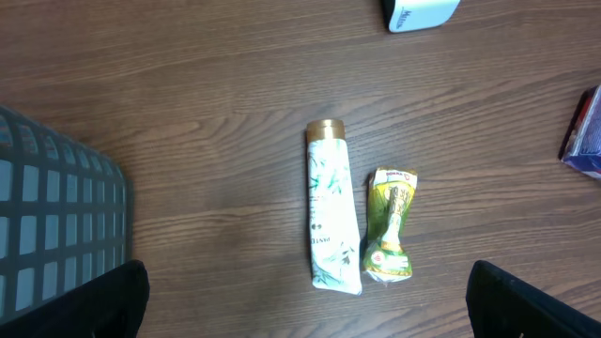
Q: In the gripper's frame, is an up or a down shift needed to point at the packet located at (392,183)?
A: Down
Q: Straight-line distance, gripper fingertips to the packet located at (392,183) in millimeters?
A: Roughly 293 mm
